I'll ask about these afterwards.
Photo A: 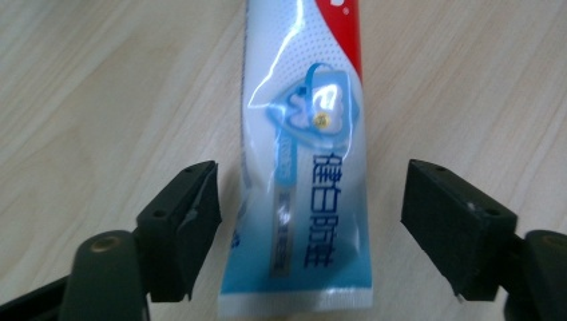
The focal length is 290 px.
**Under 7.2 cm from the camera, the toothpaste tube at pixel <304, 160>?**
no

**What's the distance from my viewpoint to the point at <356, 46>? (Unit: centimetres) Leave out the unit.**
10.5

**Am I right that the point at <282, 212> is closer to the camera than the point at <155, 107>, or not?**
yes

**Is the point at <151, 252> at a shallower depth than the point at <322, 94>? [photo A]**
yes

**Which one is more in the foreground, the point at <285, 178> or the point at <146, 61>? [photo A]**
point at <285, 178>

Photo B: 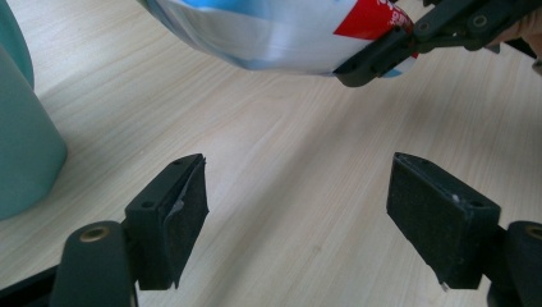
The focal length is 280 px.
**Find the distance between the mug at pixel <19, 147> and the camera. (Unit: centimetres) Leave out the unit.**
13.6

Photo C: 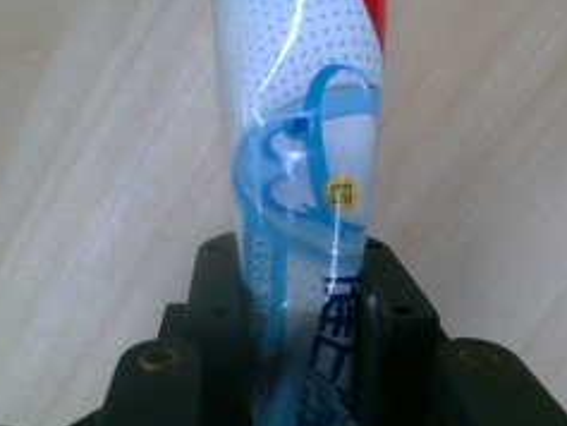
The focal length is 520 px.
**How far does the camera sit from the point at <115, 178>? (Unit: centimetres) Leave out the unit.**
12.0

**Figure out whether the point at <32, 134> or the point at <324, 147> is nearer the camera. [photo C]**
point at <324, 147>

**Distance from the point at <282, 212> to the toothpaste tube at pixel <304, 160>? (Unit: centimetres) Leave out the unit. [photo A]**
1.9

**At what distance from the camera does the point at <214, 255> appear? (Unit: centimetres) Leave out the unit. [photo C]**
9.9

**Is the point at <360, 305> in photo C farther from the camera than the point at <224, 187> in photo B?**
no

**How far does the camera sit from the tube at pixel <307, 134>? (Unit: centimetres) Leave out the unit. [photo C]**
8.5

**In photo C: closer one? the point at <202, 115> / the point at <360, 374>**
point at <360, 374>

